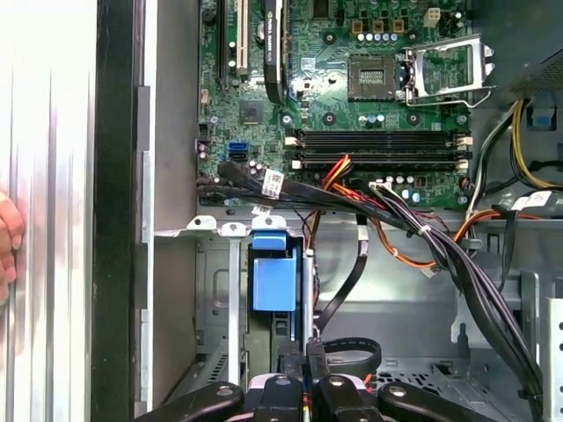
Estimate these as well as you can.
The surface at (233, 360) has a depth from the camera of 17.8 centimetres.
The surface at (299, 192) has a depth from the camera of 24.4 centimetres.
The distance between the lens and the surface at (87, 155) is 34.2 centimetres.
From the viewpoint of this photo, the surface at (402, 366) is 32.0 centimetres away.
